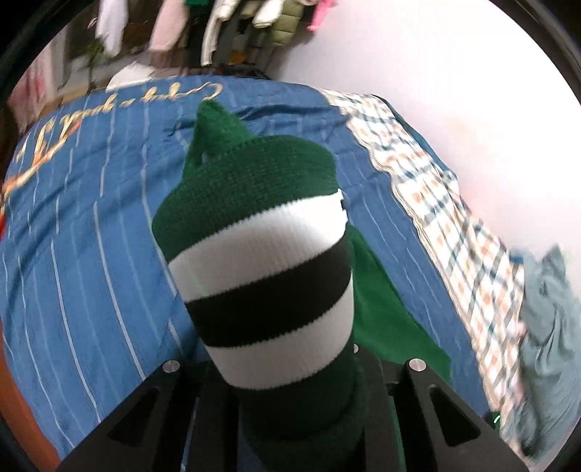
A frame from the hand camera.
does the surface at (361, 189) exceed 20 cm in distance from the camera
yes

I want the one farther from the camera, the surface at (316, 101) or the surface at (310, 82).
surface at (310, 82)

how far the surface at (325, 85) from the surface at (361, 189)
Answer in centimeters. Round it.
118

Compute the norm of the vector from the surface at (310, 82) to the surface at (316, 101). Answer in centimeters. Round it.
100

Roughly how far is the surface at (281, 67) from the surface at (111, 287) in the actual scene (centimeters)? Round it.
183

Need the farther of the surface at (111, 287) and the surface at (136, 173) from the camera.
surface at (136, 173)

